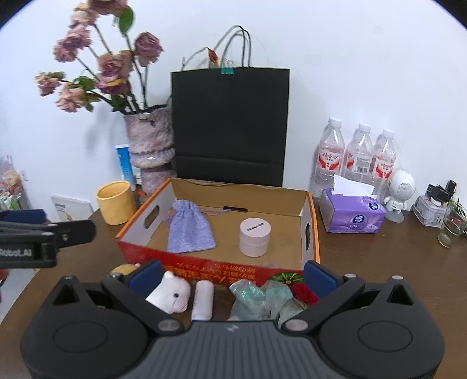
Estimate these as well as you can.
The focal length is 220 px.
Based on this photo, what's the distance between the lilac drawstring pouch near column 190, row 230 and the white round jar near column 254, row 233, in meters?
Answer:
0.141
In the real world, how wide is the white round jar near column 254, row 233, in meters?
Answer:
0.053
What is the depth value of the purple tissue pack near column 352, row 214, in meters?
Answer:
0.411
Is the crumpled teal wrapper near column 257, row 297 nearer the camera than the lilac drawstring pouch near column 190, row 230, or is it the reverse?
Answer:
crumpled teal wrapper
The white round jar near column 254, row 233 and the white roll near column 203, row 300: which is further from the camera?
Answer:
white round jar
Next, the distance between the white plush toy near column 172, row 294 and the purple tissue pack near column 352, row 214. Use meters.
Answer:
0.376
